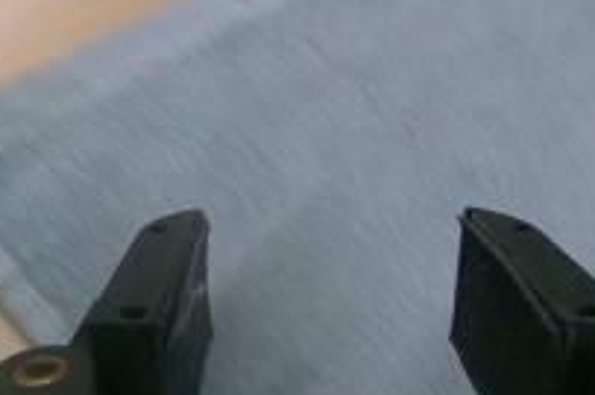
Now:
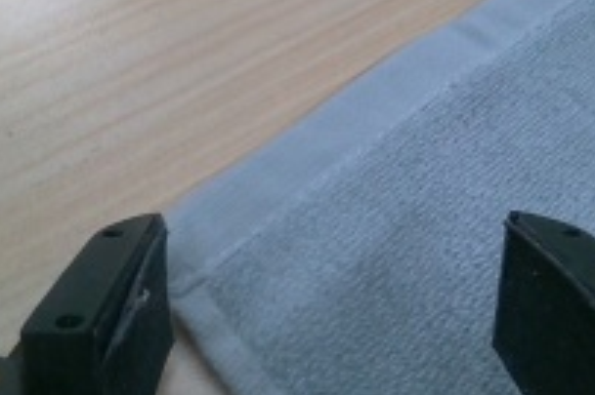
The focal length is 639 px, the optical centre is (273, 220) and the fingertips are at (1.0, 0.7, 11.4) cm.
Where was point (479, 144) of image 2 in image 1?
[222, 78]
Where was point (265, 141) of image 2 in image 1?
[33, 69]
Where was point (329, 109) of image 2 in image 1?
[95, 45]
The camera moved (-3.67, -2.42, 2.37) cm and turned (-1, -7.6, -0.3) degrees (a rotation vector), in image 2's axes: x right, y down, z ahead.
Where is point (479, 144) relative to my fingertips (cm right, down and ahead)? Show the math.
Same point in image 1: (222, 78)
Lens distortion: small
Corrected for the turn = (222, 78) rotated by (1, 7.6, 0.3) degrees = (308, 66)
Disparity in x = 308 - 479 = -171 px
Pixels from centre = 308 - 273 = 35 px
Depth = (focal length * move right - pixels from centre * move ahead) / disparity = (639 * (-3.67) - 35 * 2.37) / (-171) = (-2345.13 - 82.95) / (-171) = -2428.08 / (-171) = 14.2 cm
Right of the camera = (x - centre x) * depth / focal length = (479 - 273) * 14.2 / 639 = 4.6 cm
Down from the camera = (y - centre y) * depth / focal length = (144 - 220) * 14.2 / 639 = -1.7 cm
From the fingertips = (right, down, depth) - fingertips = (4.6, -1.7, 14.2) - (1.0, 0.7, 11.4) = (3.6, -2.4, 2.8) cm
Between the fingers? no
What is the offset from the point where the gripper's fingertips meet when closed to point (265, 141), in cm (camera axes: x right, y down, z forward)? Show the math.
Same point in image 1: (33, 69)
Lens distortion: small
Corrected for the turn = (33, 69) rotated by (1, 7.6, 0.3) degrees = (126, 62)
Disparity in x = 126 - 265 = -139 px
Pixels from centre = 126 - 273 = -147 px
Depth = (focal length * move right - pixels from centre * move ahead) / disparity = (639 * (-3.67) - (-147) * 2.37) / (-139) = (-2345.13 - (-348.39)) / (-139) = -1996.74 / (-139) = 14.4 cm
Right of the camera = (x - centre x) * depth / focal length = (265 - 273) * 14.4 / 639 = -0.2 cm
Down from the camera = (y - centre y) * depth / focal length = (141 - 220) * 14.4 / 639 = -1.8 cm
From the fingertips = (right, down, depth) - fingertips = (-0.2, -1.8, 14.4) - (1.0, 0.7, 11.4) = (-1.2, -2.5, 3.0) cm
Between the fingers? no
